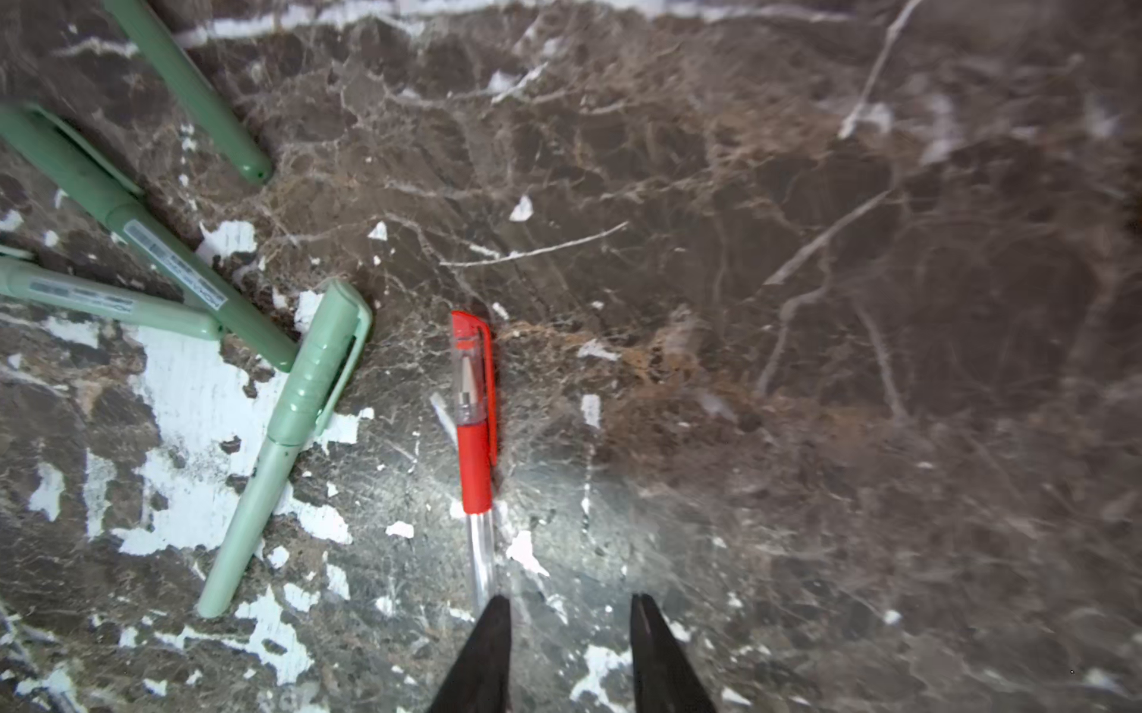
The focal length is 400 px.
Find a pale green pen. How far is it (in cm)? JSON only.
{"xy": [342, 320], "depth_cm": 13.6}
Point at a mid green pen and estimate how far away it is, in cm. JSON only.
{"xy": [160, 243], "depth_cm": 14.1}
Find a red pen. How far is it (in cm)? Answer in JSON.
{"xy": [473, 375], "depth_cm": 13.8}
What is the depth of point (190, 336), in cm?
14.8
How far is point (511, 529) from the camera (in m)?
0.149
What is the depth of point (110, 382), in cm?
16.1
